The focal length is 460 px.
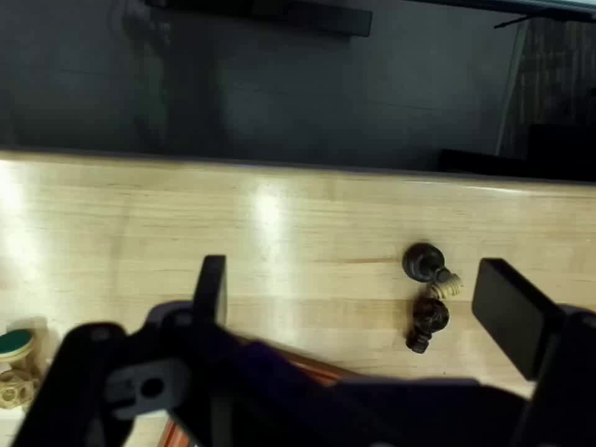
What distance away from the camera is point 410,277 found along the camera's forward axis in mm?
364

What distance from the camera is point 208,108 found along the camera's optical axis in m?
1.22

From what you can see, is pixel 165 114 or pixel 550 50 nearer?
pixel 165 114

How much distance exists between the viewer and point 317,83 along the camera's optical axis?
1.26 metres

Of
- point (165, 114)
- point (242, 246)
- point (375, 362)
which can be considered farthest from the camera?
point (165, 114)

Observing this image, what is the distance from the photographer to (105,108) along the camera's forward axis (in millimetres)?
1172

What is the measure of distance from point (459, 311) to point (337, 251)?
0.12 meters

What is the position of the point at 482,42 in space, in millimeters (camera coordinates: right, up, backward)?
(523, 517, -1338)

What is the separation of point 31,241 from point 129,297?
0.255ft

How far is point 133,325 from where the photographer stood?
33.6 cm

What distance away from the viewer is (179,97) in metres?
1.20

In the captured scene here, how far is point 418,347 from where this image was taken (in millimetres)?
366

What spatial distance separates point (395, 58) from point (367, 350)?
1098mm

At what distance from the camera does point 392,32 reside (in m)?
1.27

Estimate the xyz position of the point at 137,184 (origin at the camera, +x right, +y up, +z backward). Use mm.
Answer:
(-113, 28, -315)

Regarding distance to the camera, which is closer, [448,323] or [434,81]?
[448,323]

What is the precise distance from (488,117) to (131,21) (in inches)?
40.94

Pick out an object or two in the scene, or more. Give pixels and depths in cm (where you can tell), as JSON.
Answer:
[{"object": "chessboard", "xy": [314, 367]}, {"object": "table", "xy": [150, 248], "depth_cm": 32.6}]
